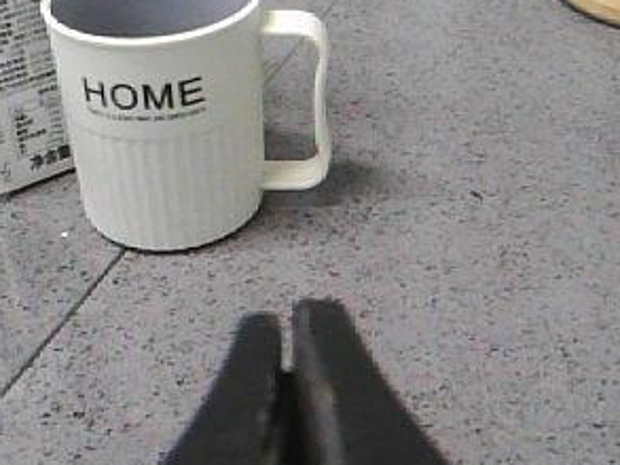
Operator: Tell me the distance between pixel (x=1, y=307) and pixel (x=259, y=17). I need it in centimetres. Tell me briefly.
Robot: Approximately 14.5 centimetres.
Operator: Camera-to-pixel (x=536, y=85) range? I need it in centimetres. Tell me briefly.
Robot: It's 51.6 centimetres away.
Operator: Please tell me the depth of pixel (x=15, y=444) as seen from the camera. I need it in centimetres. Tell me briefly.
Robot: 34.2 centimetres or so.
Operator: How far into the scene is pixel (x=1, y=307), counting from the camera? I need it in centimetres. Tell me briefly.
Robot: Pixel (x=1, y=307) sits about 39.3 centimetres away.
